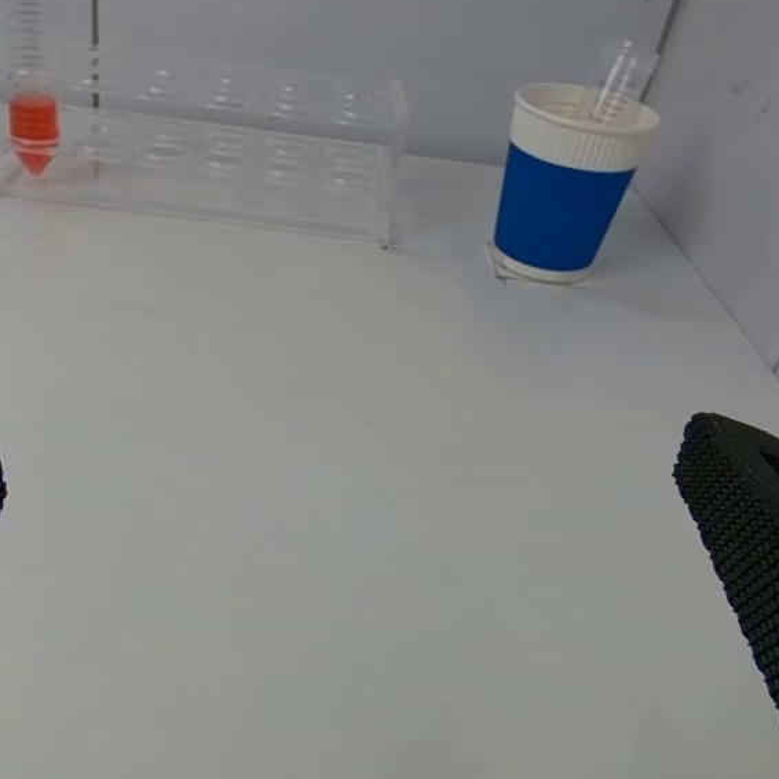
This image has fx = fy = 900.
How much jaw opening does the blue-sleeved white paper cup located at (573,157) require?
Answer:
6.3 cm
